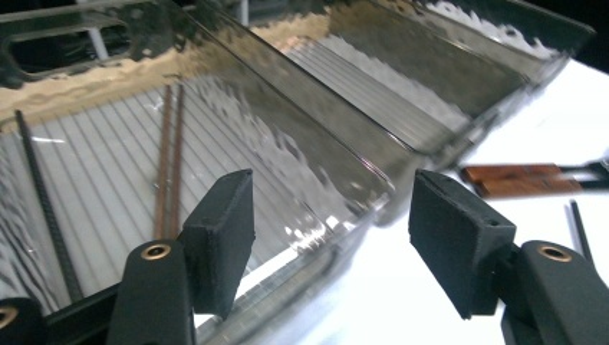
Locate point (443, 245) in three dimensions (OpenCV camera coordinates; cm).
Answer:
(3.6, 1.9, 8.1)

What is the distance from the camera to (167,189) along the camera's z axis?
221mm

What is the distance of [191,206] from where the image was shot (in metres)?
0.215

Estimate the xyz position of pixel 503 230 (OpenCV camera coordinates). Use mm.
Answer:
(43, 13, 67)

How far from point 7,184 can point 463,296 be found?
274mm

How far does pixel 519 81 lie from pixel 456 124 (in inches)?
2.63

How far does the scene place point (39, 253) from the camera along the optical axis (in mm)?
182

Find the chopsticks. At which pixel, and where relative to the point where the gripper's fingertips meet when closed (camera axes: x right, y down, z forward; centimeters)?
(168, 161), offset (-11.3, -1.6, 12.4)

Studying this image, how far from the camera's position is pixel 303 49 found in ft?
1.255

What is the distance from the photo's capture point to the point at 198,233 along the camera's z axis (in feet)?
0.223

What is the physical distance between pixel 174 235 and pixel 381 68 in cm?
27.0

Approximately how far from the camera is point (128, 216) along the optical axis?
0.671 ft

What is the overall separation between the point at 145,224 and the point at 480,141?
268mm

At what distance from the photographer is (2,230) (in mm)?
183

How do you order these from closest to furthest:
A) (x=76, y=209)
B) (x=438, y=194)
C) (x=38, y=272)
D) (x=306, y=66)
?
(x=438, y=194)
(x=38, y=272)
(x=76, y=209)
(x=306, y=66)

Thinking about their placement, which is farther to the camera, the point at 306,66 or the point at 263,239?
the point at 306,66

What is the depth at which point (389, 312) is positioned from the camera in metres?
0.188

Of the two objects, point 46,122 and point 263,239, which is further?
point 46,122
